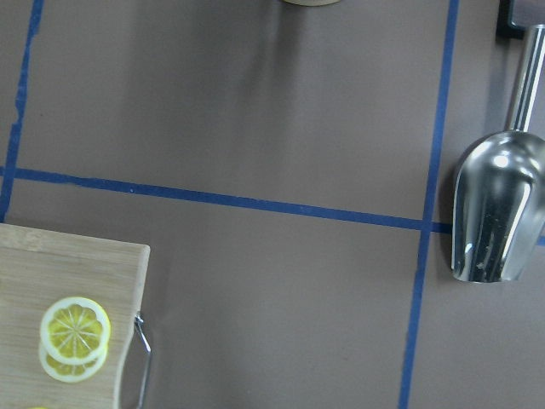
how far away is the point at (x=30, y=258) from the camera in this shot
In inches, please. Roughly 13.7 in.
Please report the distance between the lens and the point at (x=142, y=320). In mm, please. Somewhere near 365 mm.
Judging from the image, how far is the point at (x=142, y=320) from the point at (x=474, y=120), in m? Around 0.377 m, point to point.
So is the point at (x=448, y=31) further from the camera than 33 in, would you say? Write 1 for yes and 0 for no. 0
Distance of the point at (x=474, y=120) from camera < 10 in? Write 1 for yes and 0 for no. 0
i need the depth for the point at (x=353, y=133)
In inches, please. The point at (x=353, y=133) sits about 15.2 in away.
